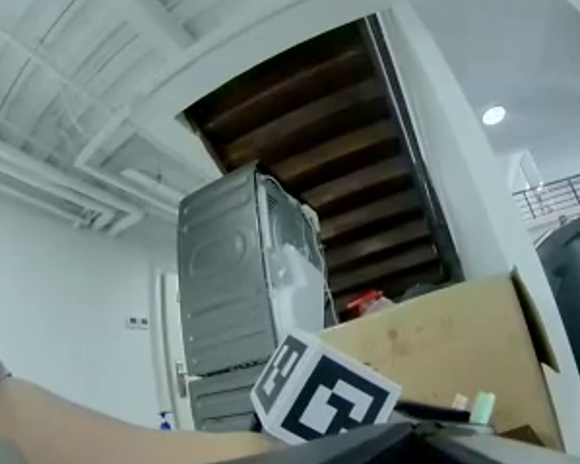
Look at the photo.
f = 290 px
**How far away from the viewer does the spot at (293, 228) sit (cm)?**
139.8 centimeters

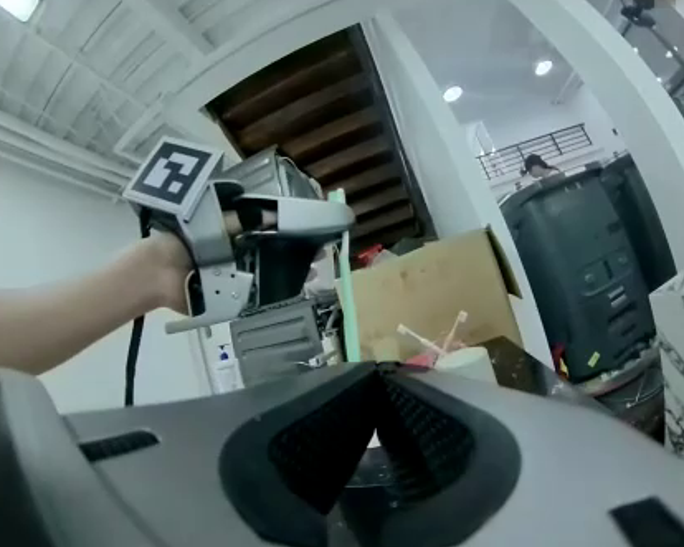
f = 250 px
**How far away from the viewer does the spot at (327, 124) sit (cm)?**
179.3 centimeters

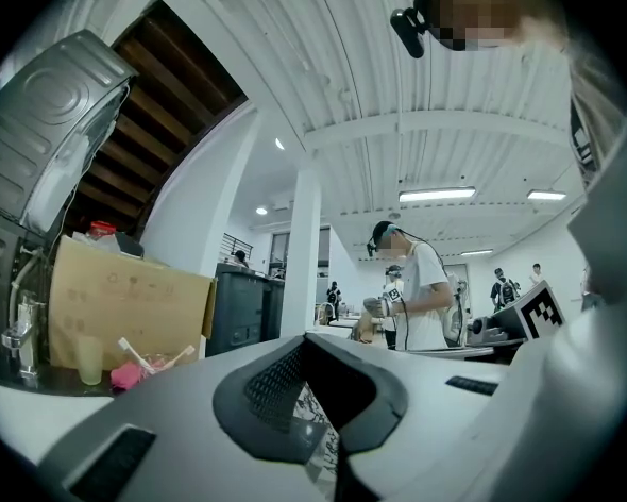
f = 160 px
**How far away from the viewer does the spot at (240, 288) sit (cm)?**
106.8 centimeters

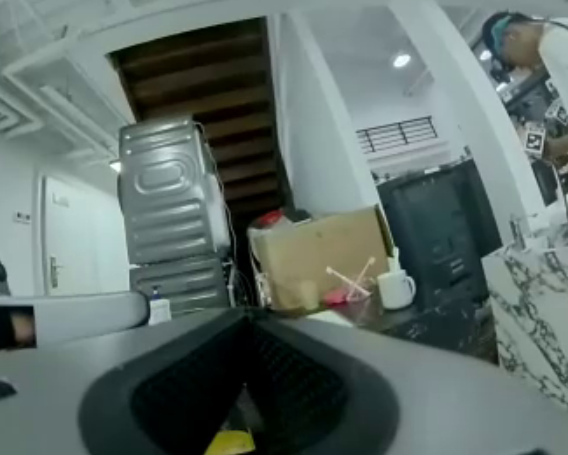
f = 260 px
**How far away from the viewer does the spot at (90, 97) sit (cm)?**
177.4 centimeters

